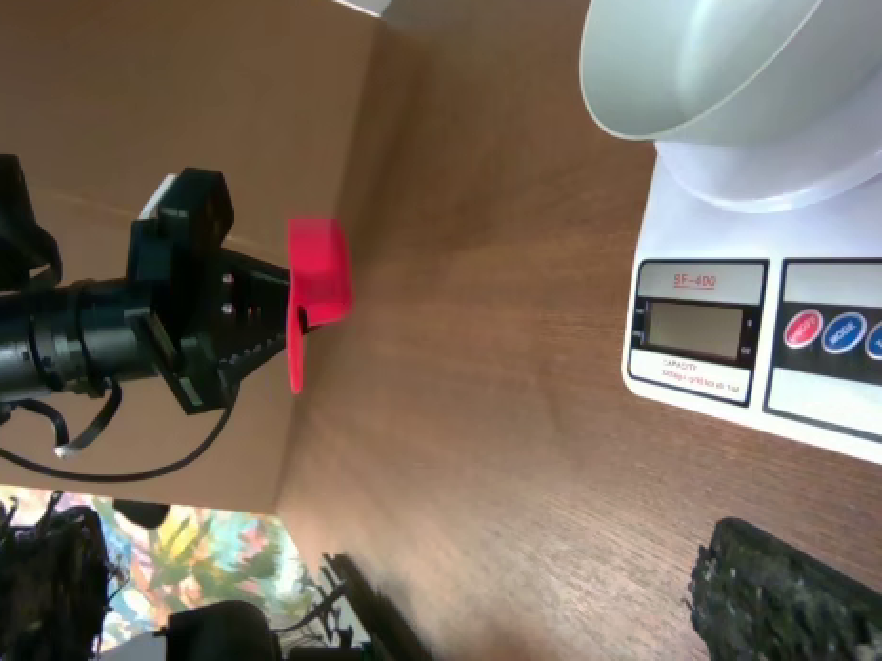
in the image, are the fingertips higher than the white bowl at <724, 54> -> no
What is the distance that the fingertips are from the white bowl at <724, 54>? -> approximately 236 mm
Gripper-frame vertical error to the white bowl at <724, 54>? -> up by 65 mm
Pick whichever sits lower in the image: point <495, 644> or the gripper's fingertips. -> point <495, 644>
